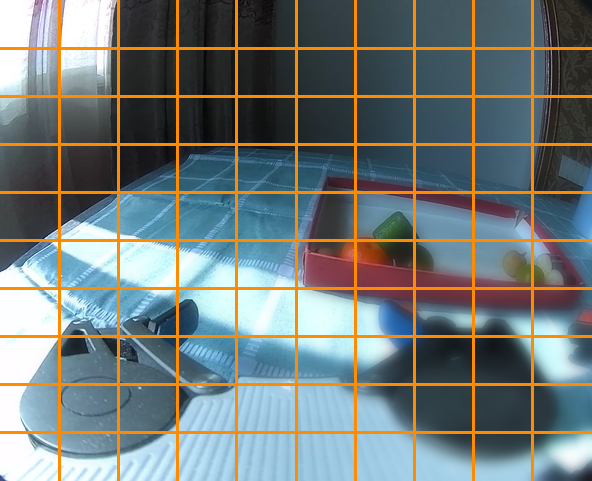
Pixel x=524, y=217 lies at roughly 31 centimetres from the camera.
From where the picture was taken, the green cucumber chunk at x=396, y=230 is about 21 centimetres away.
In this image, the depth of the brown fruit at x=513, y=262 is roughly 23 centimetres.
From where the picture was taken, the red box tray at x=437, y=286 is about 19 centimetres away.
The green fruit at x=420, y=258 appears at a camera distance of 21 centimetres.
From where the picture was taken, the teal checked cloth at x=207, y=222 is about 31 centimetres away.
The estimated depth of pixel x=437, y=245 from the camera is 28 centimetres.
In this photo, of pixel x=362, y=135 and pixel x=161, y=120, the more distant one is pixel x=362, y=135.
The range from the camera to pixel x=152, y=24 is 58 centimetres.
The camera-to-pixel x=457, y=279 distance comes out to 19 centimetres.
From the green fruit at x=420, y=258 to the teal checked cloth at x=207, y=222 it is 23 centimetres.
